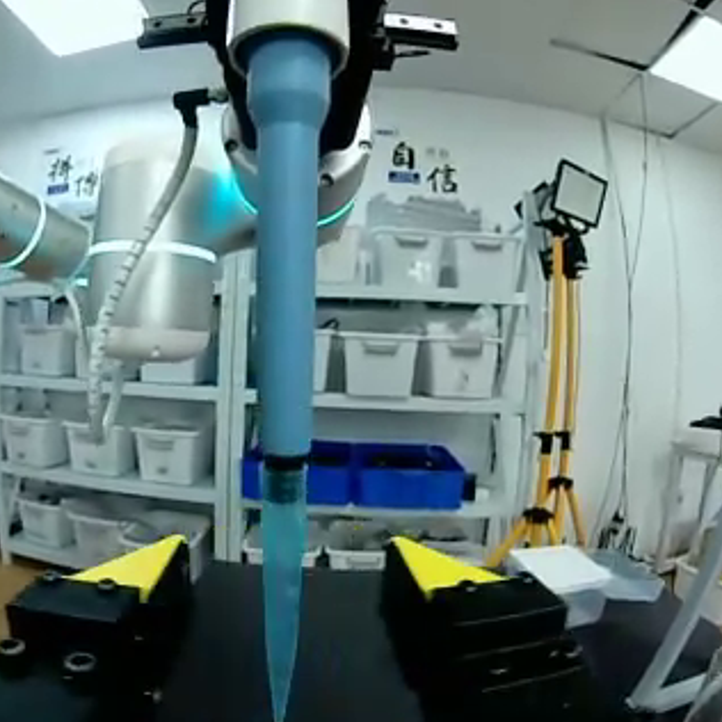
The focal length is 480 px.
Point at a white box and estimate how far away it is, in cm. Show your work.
Location: (380, 359)
Edges: (346, 364), (414, 364)
Size in the image = 414 - 346 = 68 px
Actual size ≈ 25.0 cm
Depth = focal length * actual size / size in the image = 480 * 25.0 / 68 = 176.5 cm
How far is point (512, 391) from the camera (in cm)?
209.1
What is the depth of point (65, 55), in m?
1.969
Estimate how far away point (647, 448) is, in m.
2.161
